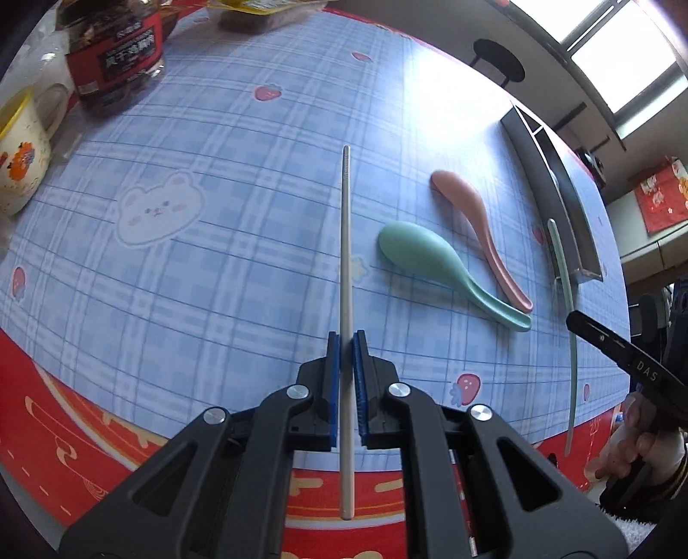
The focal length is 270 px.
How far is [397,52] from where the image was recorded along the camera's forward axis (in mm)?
292

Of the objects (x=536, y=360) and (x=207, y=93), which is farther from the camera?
(x=536, y=360)

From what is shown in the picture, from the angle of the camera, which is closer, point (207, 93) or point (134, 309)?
point (134, 309)

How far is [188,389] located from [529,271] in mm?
302

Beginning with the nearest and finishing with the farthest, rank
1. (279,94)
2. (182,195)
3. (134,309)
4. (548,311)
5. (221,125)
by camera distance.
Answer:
(134,309), (182,195), (221,125), (279,94), (548,311)

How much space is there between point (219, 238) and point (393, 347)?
125 mm

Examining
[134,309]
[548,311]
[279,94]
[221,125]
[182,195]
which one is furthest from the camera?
[548,311]

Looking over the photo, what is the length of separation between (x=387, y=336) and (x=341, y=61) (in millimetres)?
302

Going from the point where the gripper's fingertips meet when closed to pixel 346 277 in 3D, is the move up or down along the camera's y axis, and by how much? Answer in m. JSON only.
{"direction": "up", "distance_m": 0.034}

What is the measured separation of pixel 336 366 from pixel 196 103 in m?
0.232

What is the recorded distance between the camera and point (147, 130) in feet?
0.480

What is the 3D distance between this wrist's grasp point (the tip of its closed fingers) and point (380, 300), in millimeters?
46

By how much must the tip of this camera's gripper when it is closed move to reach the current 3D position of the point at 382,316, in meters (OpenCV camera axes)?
(0.024, -0.010, 0.031)

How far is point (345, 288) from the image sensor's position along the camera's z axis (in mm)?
133

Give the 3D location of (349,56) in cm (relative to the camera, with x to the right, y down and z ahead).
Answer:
(0.7, -27.5, 24.8)

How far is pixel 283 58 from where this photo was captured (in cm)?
21.3

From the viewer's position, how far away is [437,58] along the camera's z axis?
0.335 metres

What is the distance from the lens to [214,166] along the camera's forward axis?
156 mm

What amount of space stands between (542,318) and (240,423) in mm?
276

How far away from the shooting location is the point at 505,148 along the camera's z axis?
28.7 cm

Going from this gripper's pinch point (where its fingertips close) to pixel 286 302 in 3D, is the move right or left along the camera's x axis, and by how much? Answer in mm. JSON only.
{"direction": "left", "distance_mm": 32}

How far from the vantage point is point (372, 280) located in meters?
0.167

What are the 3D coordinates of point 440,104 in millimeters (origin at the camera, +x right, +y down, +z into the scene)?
(121, -216, 266)

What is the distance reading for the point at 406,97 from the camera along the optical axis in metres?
0.246

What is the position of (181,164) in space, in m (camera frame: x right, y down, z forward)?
(-0.114, -0.078, 0.149)

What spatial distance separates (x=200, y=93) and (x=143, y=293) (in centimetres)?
18.2

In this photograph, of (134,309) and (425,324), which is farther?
(425,324)
